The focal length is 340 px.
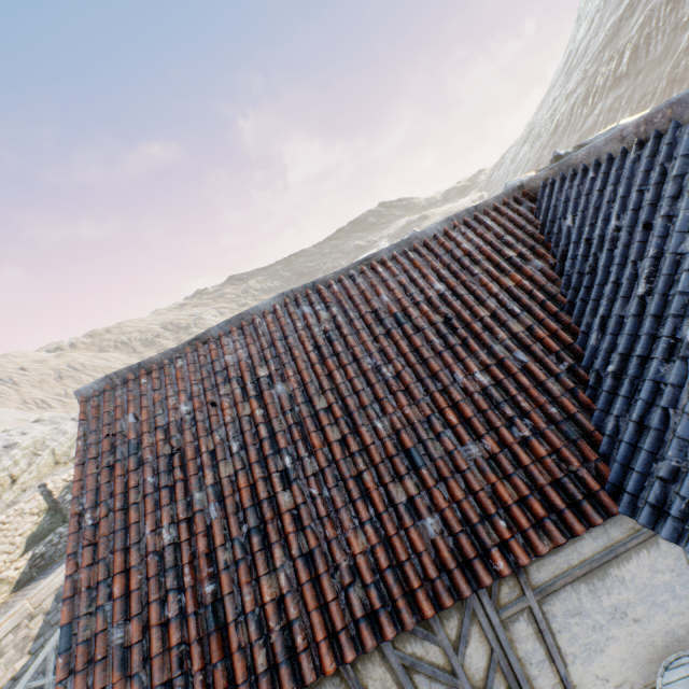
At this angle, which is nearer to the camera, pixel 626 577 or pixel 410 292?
pixel 626 577

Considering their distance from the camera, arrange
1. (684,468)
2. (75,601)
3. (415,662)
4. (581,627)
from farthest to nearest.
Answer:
(75,601) > (581,627) > (415,662) > (684,468)

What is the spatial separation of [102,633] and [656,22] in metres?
104

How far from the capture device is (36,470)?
71.8 ft

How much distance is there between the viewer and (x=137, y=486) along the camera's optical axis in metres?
4.17

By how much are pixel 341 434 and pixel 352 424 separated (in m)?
0.17

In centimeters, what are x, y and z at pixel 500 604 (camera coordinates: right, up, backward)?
(144, -241, -320)

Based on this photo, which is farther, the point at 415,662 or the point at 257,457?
the point at 257,457

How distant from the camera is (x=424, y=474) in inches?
139

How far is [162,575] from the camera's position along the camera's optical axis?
3.57 meters

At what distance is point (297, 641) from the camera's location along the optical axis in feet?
9.80

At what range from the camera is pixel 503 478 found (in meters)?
3.41

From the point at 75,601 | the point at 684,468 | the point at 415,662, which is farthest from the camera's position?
the point at 75,601

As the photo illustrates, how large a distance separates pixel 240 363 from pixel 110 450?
2.01 metres

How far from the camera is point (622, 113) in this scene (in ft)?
209

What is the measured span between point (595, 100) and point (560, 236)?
3803 inches

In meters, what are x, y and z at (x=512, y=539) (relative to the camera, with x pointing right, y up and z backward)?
(1.50, -1.74, -3.07)

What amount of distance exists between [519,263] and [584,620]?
4096 mm

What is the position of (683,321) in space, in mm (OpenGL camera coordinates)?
(2923, 200, -2975)

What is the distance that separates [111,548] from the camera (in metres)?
3.85

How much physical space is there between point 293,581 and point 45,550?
784 inches

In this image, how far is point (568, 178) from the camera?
4.73 m
